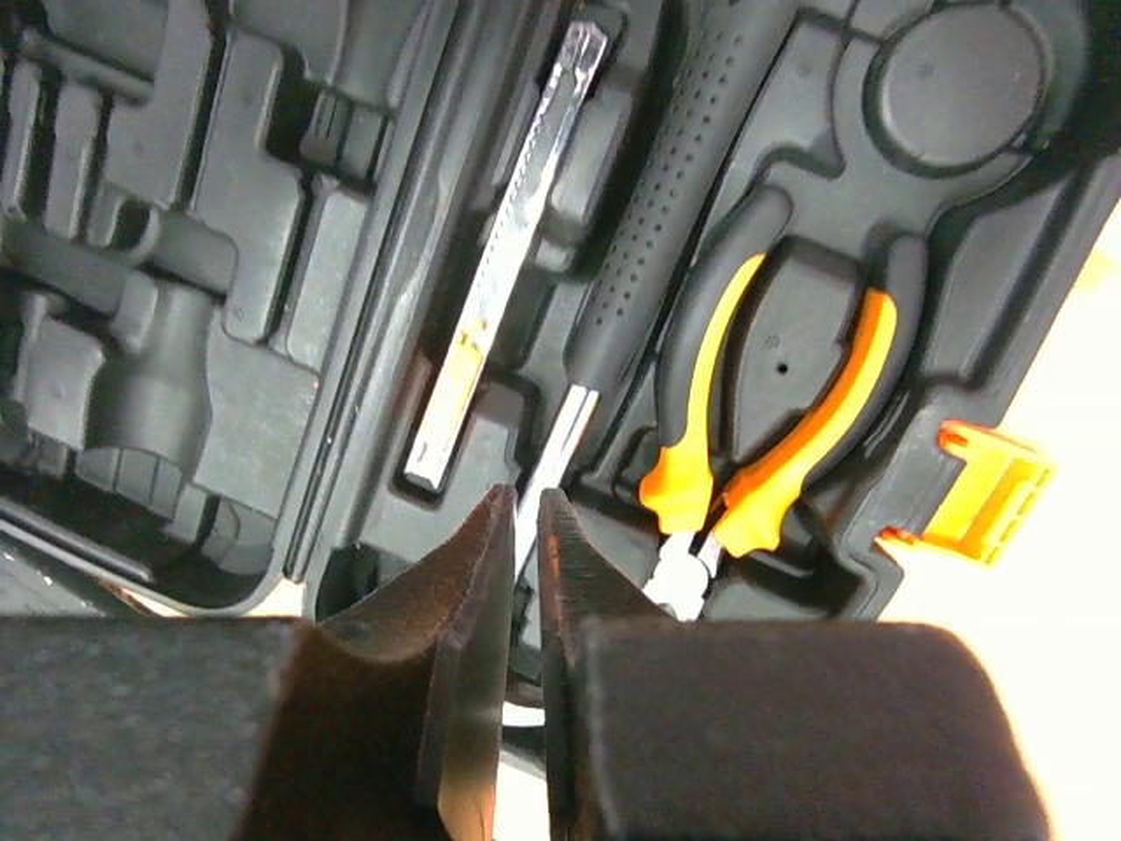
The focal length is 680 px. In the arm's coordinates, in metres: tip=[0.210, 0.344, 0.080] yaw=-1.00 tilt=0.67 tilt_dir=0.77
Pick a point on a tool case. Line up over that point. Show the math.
Tool case: at (251, 188)
Spot straight below the gripper: (556, 453)
Error right in the picture: about -0.083 m
Error up in the picture: about 0.072 m
Picture right, in the arm's axes = (cos(yaw), sin(yaw)) = (cos(-1.00), sin(-1.00)) = (0.540, -0.841)
Picture up, in the arm's axes = (-sin(yaw), cos(yaw)) = (0.841, 0.540)
Move = error right * picture right + error up * picture up = -0.083 * (0.540, -0.841) + 0.072 * (0.841, 0.540) = (0.016, 0.109) m
New position = tip + move = (0.210, 0.344) + (0.016, 0.109) = (0.226, 0.453) m
Distance to move = sqrt(0.016^2 + 0.109^2) = 0.110 m
Already lined up (within 0.02 m)? 0.110 >= 0.02, so no
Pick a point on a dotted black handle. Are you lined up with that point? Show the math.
Dotted black handle: at (741, 35)
Spot straight below the gripper: (556, 453)
Error right in the picture: about 0.045 m
Error up in the picture: about 0.105 m
Picture right, in the arm's axes = (cos(yaw), sin(yaw)) = (cos(-1.00), sin(-1.00)) = (0.540, -0.841)
Picture up, in the arm's axes = (-sin(yaw), cos(yaw)) = (0.841, 0.540)
Move = error right * picture right + error up * picture up = 0.045 * (0.540, -0.841) + 0.105 * (0.841, 0.540) = (0.113, 0.019) m
New position = tip + move = (0.210, 0.344) + (0.113, 0.019) = (0.323, 0.363) m
Distance to move = sqrt(0.113^2 + 0.019^2) = 0.115 m
Lined up (within 0.02 m)? 0.115 >= 0.02, so no
